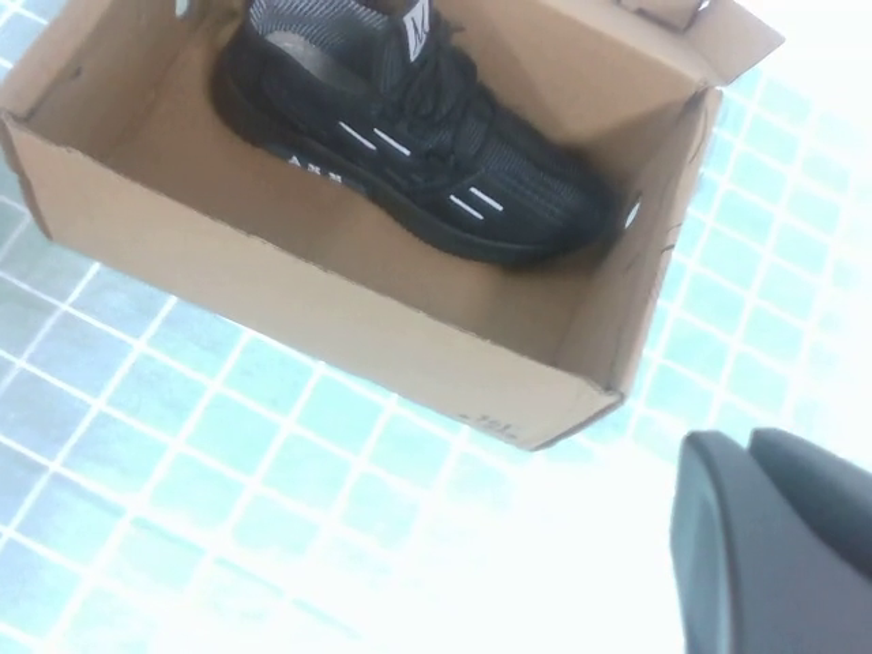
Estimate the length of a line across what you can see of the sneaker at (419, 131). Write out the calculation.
Physical size: about 10.1 cm
Opposite edges: (378, 204), (464, 52)
Size in pixels = sqrt((464 - 378)^2 + (204 - 52)^2) = 175 px
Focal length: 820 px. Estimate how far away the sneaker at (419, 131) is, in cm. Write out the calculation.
Distance = focal length * physical size / size in pixels = 820 * 10.1 / 175 = 47.3 cm
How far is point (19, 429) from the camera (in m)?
0.457
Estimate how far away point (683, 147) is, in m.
0.461
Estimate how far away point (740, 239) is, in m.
0.596
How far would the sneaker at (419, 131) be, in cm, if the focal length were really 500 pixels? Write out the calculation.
Distance = focal length * physical size / size in pixels = 500 * 10.1 / 175 = 28.9 cm
